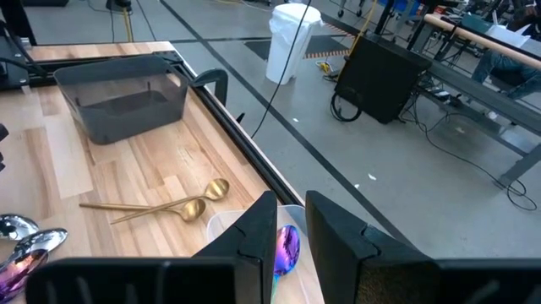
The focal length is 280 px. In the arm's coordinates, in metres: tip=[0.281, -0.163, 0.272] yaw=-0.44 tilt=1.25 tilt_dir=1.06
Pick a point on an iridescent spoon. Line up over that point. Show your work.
Iridescent spoon: at (287, 245)
Going straight down, the gripper lands: below the image
Error right in the image ≈ 0.065 m
Error up in the image ≈ 0.131 m
Image right, in the arm's axes = (cos(yaw), sin(yaw)) = (cos(-0.44), sin(-0.44)) = (0.905, -0.426)
Image up, in the arm's axes = (-sin(yaw), cos(yaw)) = (0.426, 0.905)
Move = error right * image right + error up * image up = 0.065 * (0.905, -0.426) + 0.131 * (0.426, 0.905) = (0.115, 0.091) m
New position = tip + move = (0.281, -0.163) + (0.115, 0.091) = (0.396, -0.072) m
Distance to move = sqrt(0.115^2 + 0.091^2) = 0.147 m
Already lined up (within 0.02 m)? 0.147 >= 0.02, so no
